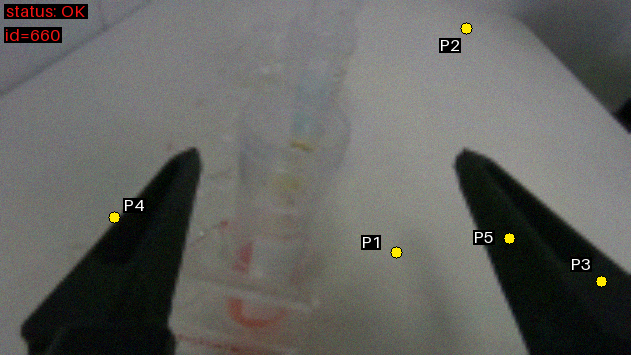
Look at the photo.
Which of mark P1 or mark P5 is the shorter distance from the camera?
Mark P5
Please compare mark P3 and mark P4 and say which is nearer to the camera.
Mark P3
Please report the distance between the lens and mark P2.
58.8cm
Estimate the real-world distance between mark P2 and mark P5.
59.6cm
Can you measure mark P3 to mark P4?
22.8cm
